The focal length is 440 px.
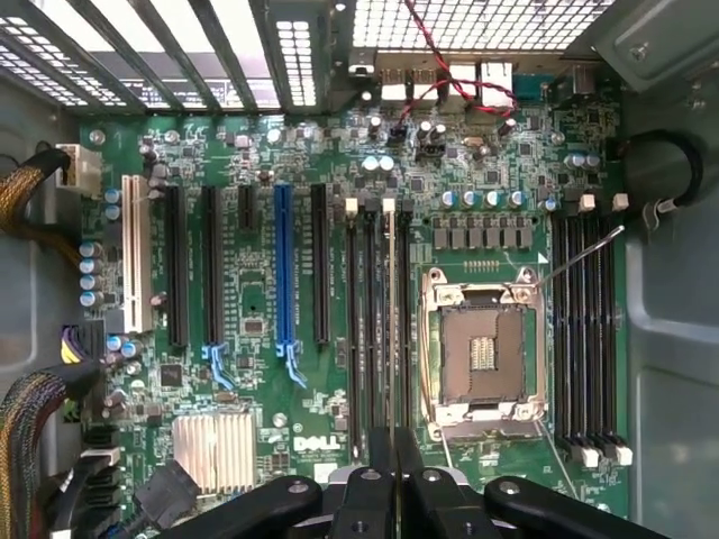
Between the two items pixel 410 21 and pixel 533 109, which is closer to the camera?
pixel 410 21

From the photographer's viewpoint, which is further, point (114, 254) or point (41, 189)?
point (114, 254)

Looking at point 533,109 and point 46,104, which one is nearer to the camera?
point 46,104

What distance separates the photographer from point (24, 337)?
0.708ft

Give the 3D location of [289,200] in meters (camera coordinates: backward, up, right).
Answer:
(-0.253, 0.043, -0.040)

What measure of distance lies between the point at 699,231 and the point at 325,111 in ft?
0.690

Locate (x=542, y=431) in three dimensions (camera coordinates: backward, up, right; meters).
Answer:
(-0.255, -0.091, 0.107)

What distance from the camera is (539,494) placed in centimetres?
9.8

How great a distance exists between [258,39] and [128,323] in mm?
162

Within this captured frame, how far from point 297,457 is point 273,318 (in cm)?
8.4

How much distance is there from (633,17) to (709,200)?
96 mm

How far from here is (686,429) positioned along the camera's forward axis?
0.231m

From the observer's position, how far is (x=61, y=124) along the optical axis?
0.246 m

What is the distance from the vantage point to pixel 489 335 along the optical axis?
10.52 inches

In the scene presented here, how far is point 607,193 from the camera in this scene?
27.3 cm

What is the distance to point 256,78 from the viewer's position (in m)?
0.216

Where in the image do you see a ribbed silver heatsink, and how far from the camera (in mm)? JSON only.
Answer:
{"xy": [214, 450], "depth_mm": 252}

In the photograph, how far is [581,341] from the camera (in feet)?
0.875
